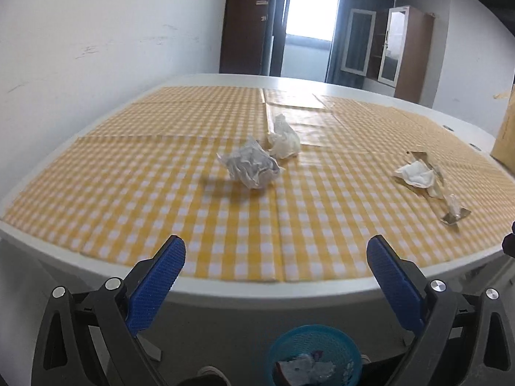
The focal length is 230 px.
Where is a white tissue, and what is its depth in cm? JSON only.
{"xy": [249, 164], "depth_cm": 24.9}
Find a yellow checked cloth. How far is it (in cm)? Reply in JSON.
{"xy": [144, 177], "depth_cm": 26.4}
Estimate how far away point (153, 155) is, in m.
0.315
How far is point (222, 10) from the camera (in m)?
1.786
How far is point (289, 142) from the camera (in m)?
0.325
